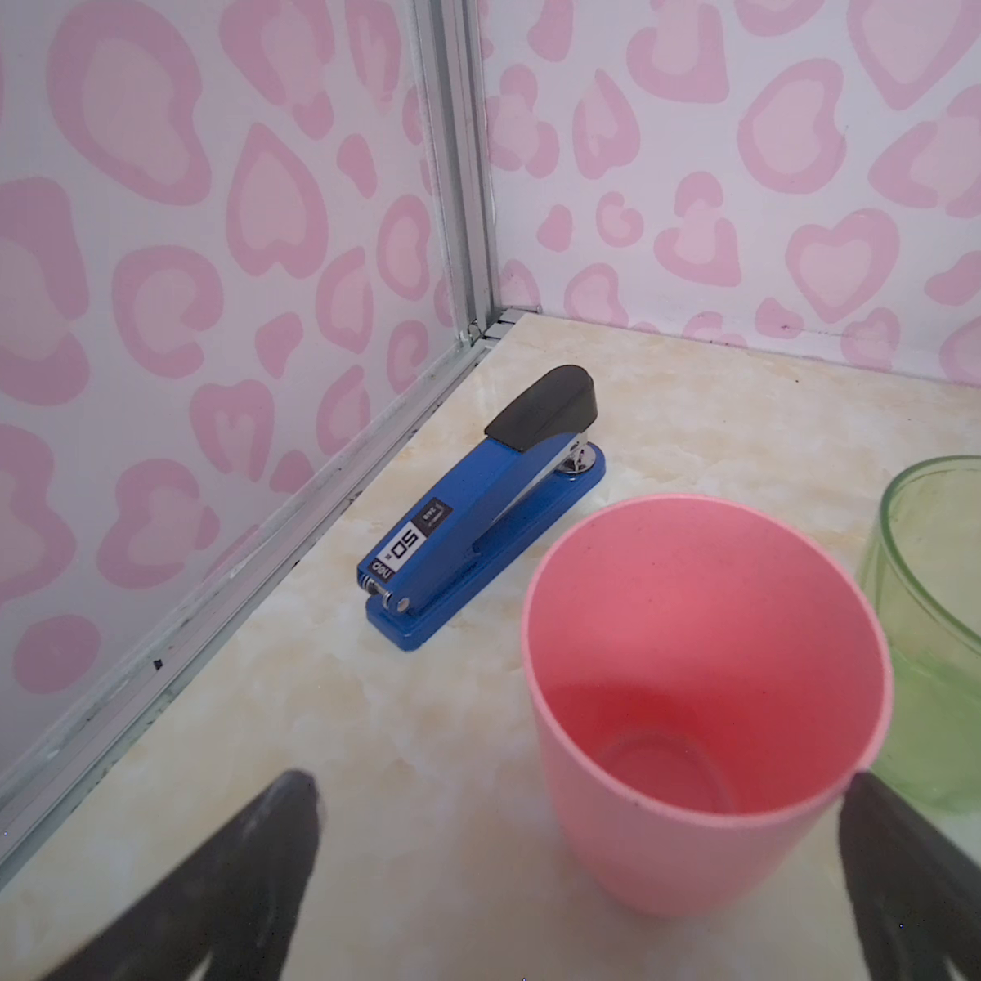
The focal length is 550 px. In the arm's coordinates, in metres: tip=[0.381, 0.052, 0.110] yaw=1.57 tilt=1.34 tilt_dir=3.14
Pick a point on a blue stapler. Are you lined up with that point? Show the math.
Blue stapler: pixel (479, 509)
Spot straight below the gripper: (562, 967)
Error right in the image: about -0.037 m
Error up in the image: about 0.142 m
Image right, in the arm's axes = (cos(yaw), sin(yaw)) = (cos(1.57), sin(1.57)) = (0.001, 1.000)
Image up, in the arm's axes = (-sin(yaw), cos(yaw)) = (-1.000, 0.001)
Move = error right * image right + error up * image up = -0.037 * (0.001, 1.000) + 0.142 * (-1.000, 0.001) = (-0.142, -0.037) m
New position = tip + move = (0.381, 0.052) + (-0.142, -0.037) = (0.239, 0.015) m
Length of the move = sqrt((-0.142)^2 + (-0.037)^2) = 0.147 m
Lined up (within 0.02 m)? 0.147 >= 0.02, so no
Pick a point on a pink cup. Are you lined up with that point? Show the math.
Pink cup: pixel (700, 679)
Spot straight below the gripper: (562, 967)
Error right in the image: about 0.046 m
Error up in the image: about 0.064 m
Image right, in the arm's axes = (cos(yaw), sin(yaw)) = (cos(1.57), sin(1.57)) = (0.001, 1.000)
Image up, in the arm's axes = (-sin(yaw), cos(yaw)) = (-1.000, 0.001)
Move = error right * image right + error up * image up = 0.046 * (0.001, 1.000) + 0.064 * (-1.000, 0.001) = (-0.064, 0.046) m
New position = tip + move = (0.381, 0.052) + (-0.064, 0.046) = (0.317, 0.098) m
Length of the move = sqrt((-0.064)^2 + 0.046^2) = 0.079 m
Lined up (within 0.02 m)? 0.079 >= 0.02, so no
